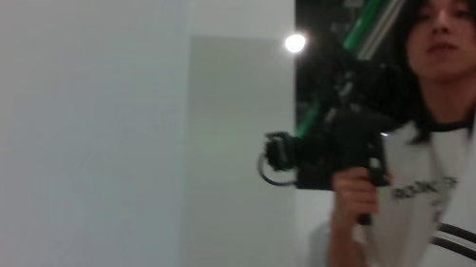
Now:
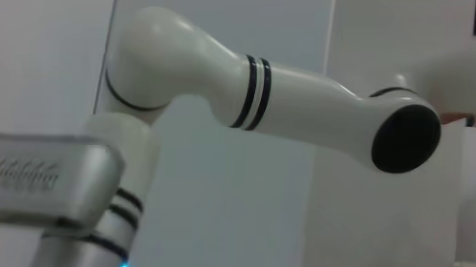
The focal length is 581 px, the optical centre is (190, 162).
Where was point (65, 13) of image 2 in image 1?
out of view
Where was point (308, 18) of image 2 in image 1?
[165, 94]
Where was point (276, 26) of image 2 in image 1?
[132, 101]
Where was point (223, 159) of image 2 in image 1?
[78, 252]
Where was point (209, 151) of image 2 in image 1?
[62, 242]
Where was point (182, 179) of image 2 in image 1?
out of view
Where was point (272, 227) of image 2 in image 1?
out of view
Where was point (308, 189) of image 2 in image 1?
out of view
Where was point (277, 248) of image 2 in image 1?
out of view
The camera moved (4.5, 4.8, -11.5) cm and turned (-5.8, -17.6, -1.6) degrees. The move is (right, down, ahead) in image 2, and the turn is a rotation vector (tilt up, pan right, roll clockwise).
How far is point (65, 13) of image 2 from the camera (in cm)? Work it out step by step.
Match in image 1: out of view, so can't triangulate
Depth by eye ≈ 89.3 cm
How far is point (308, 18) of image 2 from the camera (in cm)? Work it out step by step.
Match in image 1: (165, 94)
Lens distortion: small
With the camera's turn undone = (165, 94) rotated by (5.8, 17.6, 1.6) degrees = (351, 31)
Parallax in x = 351 − 308 = 43 px
Pixels from centre = 351 − 190 = 161 px
Depth = (focal length × move right − pixels from centre × move ahead) ÷ parallax = (581 × 4.5 − 161 × (-11.5)) ÷ 43 = (2614.5 − (-1851.5)) ÷ 43 = 4466 ÷ 43 = 103.9 cm
